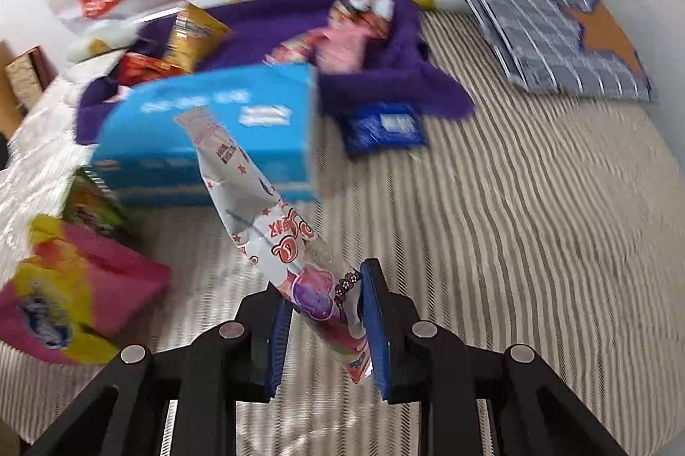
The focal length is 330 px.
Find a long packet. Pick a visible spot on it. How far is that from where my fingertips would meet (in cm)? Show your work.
Where the fingertips would meet: pixel (328, 275), depth: about 12.9 cm
Long packet: pixel (324, 286), depth: about 9.9 cm
Forward = object depth - fingertip depth = 9.9 - 12.9 = -3.0 cm
Right of the fingertips: about -0.2 cm
Down from the fingertips: about -0.5 cm
Total distance = sqrt(forward^2 + right^2 + down^2) = sqrt((-3.0)^2 + (-0.2)^2 + (-0.5)^2) = 3.0 cm
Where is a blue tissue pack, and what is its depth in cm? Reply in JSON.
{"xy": [143, 157], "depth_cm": 17.7}
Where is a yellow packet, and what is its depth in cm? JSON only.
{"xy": [197, 35], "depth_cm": 30.8}
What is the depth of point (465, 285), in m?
0.166
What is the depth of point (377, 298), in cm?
9.3
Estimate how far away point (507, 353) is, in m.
0.066
